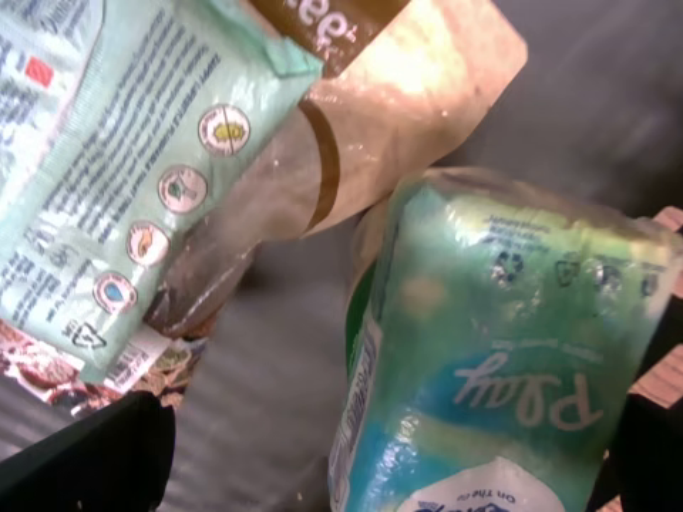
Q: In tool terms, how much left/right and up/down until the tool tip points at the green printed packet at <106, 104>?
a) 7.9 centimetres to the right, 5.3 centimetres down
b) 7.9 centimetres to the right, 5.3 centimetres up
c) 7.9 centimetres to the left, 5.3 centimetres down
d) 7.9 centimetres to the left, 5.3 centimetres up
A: d)
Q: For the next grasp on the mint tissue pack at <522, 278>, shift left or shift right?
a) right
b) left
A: a)
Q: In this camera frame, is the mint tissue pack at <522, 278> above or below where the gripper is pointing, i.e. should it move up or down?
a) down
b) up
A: b)
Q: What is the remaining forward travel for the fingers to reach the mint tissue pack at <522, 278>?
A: 0.8 centimetres
